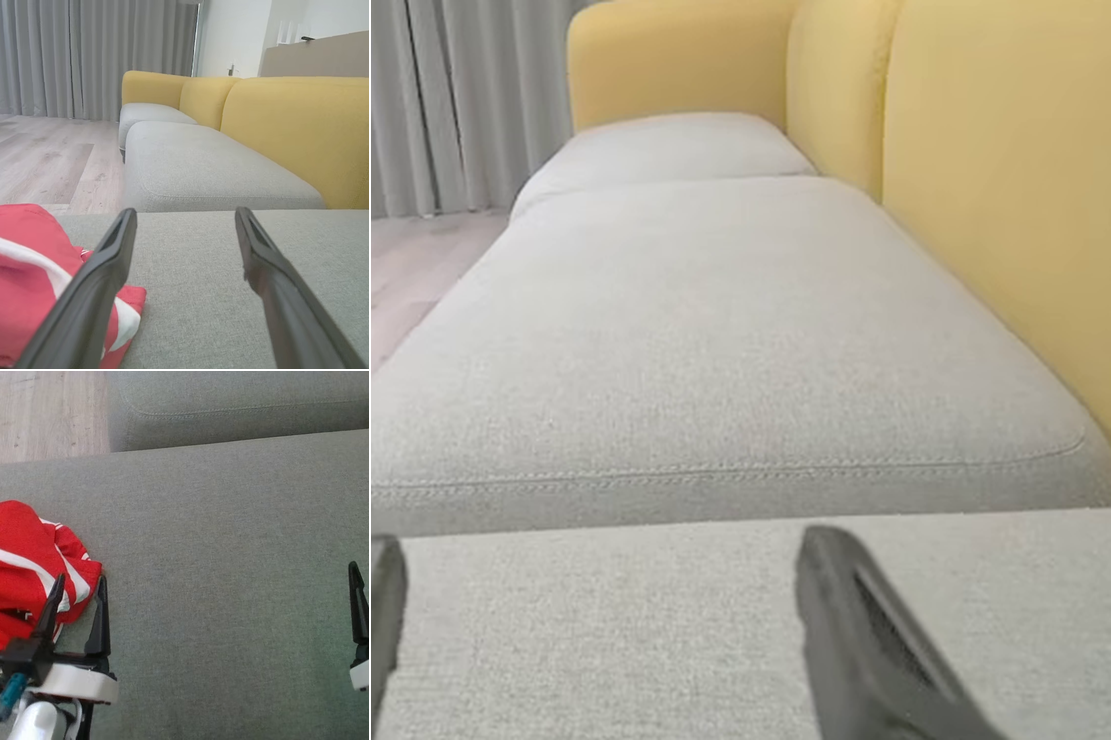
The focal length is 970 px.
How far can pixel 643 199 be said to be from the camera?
139.4 centimetres

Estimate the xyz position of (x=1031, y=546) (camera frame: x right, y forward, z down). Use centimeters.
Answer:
(12.4, 43.7, 7.7)

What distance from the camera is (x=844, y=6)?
1889 mm

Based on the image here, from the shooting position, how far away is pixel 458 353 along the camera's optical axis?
76.5 cm

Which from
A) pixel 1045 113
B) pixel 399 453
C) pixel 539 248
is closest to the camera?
pixel 399 453

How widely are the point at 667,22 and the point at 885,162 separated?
137.9 cm

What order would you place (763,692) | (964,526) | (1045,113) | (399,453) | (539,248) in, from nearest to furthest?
(763,692)
(964,526)
(399,453)
(1045,113)
(539,248)

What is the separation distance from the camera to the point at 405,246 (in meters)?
3.055

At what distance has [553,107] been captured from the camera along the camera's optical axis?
3572 millimetres

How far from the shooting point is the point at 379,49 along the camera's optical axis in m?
3.462

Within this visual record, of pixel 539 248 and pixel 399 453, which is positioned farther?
pixel 539 248

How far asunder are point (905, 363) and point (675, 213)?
0.597 m

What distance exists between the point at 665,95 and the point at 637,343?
7.115 ft

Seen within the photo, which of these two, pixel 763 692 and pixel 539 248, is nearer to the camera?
pixel 763 692

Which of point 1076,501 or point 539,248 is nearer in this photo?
point 1076,501

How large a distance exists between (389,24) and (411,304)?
157.4 cm

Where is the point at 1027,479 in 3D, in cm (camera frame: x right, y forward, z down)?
(17.5, 63.2, 6.9)

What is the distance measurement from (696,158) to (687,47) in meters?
0.916

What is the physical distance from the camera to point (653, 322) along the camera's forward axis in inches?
31.26

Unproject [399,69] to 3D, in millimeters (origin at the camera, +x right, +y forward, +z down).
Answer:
(-1229, 3488, -1082)

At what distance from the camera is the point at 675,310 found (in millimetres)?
826

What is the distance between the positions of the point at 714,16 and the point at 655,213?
1.636 m

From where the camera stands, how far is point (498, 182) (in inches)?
142.61
